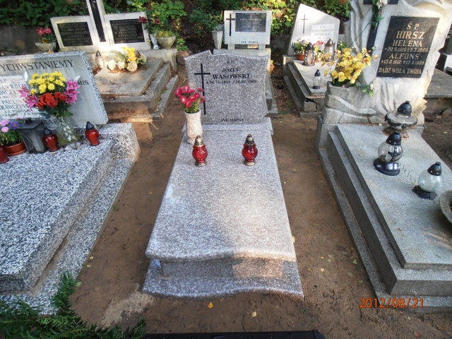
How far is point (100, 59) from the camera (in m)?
4.655
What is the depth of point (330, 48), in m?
4.479
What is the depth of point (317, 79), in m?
3.565
